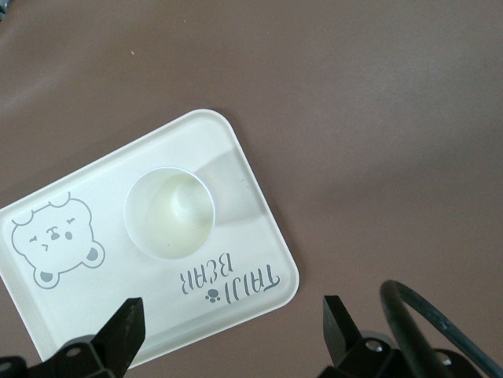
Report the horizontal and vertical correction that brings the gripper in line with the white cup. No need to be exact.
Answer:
left by 8 cm, up by 2 cm
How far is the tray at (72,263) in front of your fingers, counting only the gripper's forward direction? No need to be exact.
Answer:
around 18 cm
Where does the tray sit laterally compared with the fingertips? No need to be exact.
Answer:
left by 19 cm
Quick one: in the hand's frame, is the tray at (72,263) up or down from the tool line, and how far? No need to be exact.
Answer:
down by 4 cm
